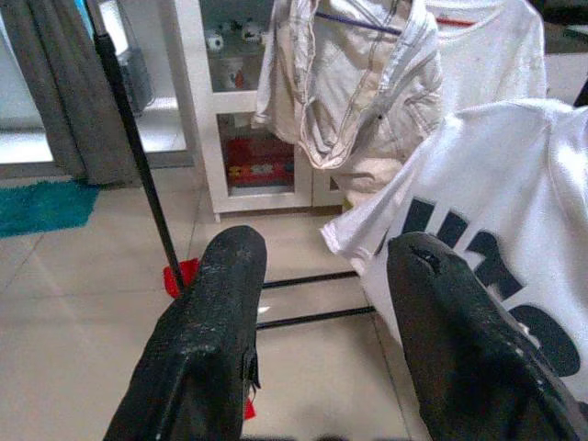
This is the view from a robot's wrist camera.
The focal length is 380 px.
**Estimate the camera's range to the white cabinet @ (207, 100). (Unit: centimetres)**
100.2 cm, roughly.

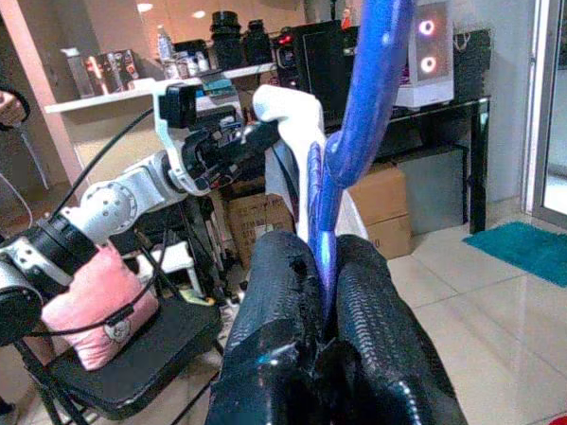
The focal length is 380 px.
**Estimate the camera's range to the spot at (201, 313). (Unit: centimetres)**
102.9 cm, roughly.

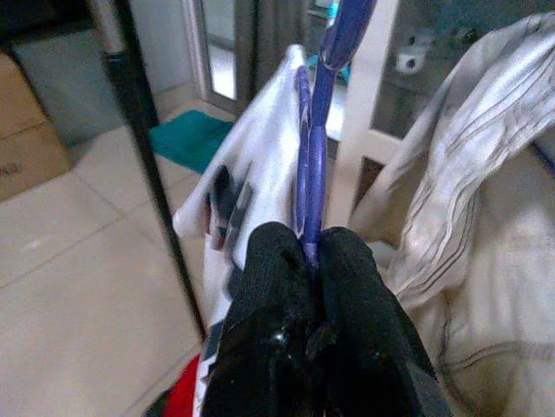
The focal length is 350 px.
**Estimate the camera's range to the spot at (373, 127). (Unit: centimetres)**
68.2 cm, roughly.

